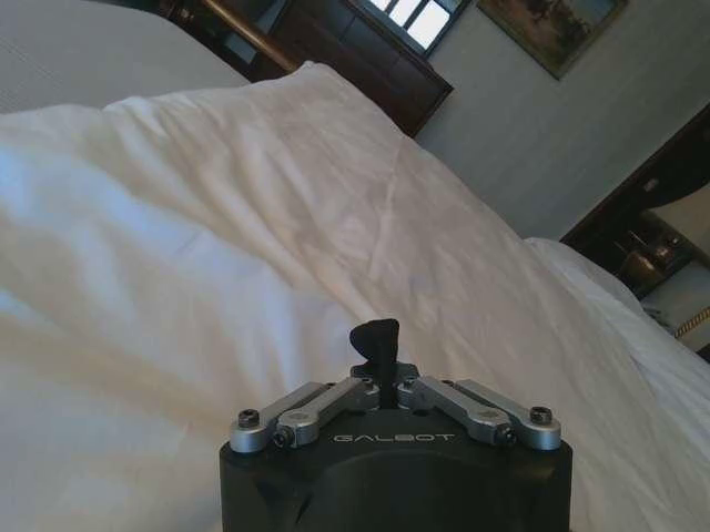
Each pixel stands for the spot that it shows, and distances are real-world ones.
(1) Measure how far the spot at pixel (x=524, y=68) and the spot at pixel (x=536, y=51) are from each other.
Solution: 13 centimetres
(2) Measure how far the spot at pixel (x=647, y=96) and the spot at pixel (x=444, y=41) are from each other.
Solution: 154 centimetres
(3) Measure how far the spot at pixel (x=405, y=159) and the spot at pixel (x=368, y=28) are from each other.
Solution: 208 centimetres
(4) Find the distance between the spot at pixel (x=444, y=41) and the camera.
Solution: 312 centimetres
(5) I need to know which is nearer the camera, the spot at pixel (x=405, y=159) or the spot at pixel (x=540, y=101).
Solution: the spot at pixel (x=405, y=159)
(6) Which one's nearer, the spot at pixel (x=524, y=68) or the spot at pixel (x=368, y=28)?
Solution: the spot at pixel (x=368, y=28)
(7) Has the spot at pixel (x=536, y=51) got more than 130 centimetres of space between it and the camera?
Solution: yes
